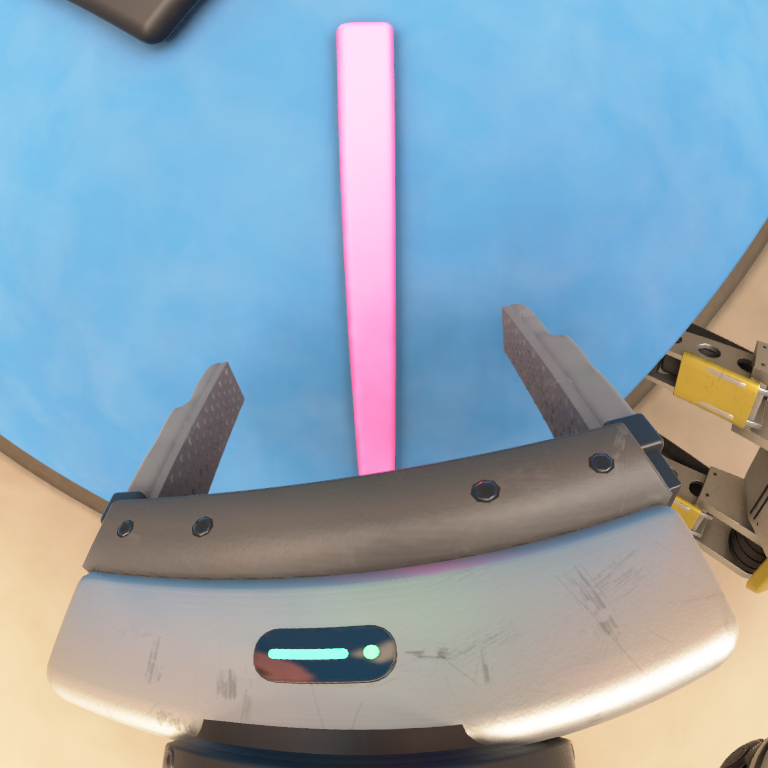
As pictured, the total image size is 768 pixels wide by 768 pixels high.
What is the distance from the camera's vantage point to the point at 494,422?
219mm

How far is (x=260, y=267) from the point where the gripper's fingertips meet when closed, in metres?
0.064

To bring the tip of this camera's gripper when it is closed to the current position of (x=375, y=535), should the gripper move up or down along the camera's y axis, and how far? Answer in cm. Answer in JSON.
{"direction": "down", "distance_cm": 3.5}

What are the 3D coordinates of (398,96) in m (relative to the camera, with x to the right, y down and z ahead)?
(0.006, -0.115, 0.126)

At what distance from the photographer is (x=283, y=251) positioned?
0.527 feet

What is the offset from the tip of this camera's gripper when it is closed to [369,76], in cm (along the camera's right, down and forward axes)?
(0.2, -10.5, -3.7)

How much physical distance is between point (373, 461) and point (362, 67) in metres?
0.197

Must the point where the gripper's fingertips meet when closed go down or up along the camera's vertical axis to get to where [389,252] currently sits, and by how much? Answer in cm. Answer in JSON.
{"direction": "up", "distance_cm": 4.3}

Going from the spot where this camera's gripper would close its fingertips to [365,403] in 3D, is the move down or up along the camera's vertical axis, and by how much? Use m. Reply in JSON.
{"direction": "down", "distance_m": 0.022}

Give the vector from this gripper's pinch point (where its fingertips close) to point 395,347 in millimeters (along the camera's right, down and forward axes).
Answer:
(13, -6, 33)

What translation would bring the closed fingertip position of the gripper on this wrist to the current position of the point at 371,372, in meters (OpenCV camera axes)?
(0.002, 0.006, 0.036)

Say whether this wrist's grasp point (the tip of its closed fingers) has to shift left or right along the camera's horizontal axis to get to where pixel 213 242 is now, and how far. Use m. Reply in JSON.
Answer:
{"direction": "left", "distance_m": 0.069}

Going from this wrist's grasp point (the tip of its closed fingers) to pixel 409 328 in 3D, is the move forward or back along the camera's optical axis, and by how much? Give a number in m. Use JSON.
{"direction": "forward", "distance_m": 0.032}

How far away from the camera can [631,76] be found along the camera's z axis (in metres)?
0.113

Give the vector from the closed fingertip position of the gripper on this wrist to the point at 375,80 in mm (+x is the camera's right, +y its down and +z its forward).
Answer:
(4, -103, -36)

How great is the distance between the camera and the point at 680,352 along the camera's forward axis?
39.5 centimetres

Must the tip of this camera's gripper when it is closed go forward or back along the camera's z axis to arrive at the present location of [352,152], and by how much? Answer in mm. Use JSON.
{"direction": "back", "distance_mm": 20}

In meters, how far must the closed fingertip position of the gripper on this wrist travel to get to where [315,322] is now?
0.042
